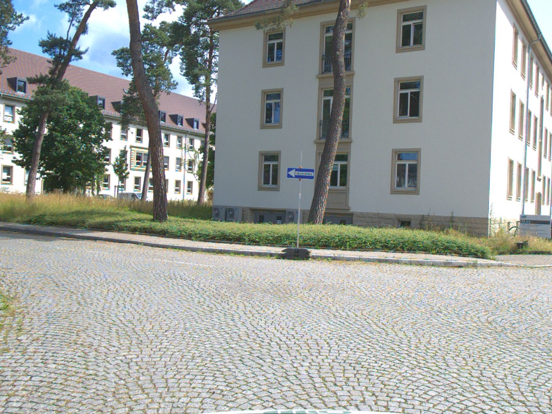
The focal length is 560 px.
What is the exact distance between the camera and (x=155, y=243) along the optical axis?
17822 millimetres

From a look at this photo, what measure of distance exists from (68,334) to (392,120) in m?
25.0

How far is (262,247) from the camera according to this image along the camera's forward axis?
57.3 feet

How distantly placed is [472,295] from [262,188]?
79.3ft

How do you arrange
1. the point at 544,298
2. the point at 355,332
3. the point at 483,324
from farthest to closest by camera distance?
the point at 544,298, the point at 483,324, the point at 355,332

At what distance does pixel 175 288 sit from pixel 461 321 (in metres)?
4.64

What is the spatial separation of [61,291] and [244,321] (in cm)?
356

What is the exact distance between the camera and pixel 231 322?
23.2 feet

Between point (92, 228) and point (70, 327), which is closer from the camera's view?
point (70, 327)

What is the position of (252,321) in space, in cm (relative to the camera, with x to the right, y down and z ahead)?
(-31, 139, 712)

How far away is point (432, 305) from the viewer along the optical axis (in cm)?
838

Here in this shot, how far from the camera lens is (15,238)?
17502mm

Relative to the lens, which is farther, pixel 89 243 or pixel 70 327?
pixel 89 243

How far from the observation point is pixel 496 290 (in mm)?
10601

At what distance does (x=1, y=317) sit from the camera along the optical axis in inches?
283

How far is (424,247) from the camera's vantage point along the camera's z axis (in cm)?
1814

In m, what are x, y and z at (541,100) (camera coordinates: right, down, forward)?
(19.81, -7.54, 41.47)

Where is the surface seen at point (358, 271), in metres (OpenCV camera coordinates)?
(1.93, 1.43, 13.00)

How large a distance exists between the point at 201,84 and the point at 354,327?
44.0 metres

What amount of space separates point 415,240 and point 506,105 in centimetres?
1486

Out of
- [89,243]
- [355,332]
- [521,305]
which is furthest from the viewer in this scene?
[89,243]

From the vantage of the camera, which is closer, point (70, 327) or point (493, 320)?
point (70, 327)

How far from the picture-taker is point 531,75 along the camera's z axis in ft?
120
